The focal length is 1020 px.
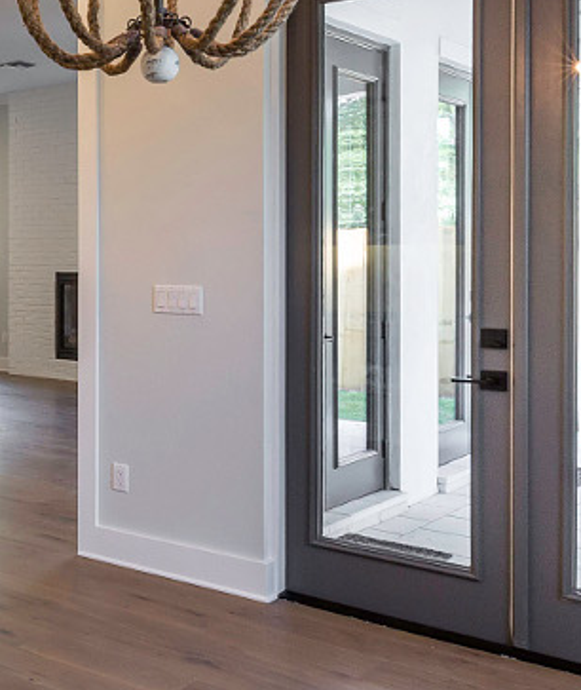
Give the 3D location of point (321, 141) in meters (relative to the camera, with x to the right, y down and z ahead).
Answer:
(0.11, -0.71, 3.48)

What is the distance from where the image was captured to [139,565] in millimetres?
3943

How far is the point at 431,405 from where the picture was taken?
3.36 m

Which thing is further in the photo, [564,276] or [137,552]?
[137,552]

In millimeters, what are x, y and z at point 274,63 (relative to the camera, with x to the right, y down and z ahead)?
(-56, -983, 3481)

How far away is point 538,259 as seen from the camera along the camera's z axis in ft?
9.87

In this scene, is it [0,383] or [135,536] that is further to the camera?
[0,383]

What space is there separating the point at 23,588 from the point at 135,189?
1.52 metres

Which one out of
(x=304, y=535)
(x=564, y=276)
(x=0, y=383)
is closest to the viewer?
(x=564, y=276)

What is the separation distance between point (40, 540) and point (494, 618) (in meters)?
2.06

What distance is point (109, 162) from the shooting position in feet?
12.9

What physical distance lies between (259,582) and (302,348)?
0.83 metres

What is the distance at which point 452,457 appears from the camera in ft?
10.7

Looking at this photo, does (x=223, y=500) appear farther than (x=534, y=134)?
Yes

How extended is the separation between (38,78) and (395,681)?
7.54 meters

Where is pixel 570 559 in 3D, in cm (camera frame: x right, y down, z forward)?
(81, 62, 302)

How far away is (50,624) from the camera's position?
3383 millimetres

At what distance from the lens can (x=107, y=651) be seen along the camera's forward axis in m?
3.16

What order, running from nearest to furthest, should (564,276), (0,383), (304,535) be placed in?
(564,276) → (304,535) → (0,383)

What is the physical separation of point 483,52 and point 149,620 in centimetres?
212

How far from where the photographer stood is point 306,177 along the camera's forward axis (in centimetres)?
350

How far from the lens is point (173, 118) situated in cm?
371

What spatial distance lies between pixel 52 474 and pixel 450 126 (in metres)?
3.36
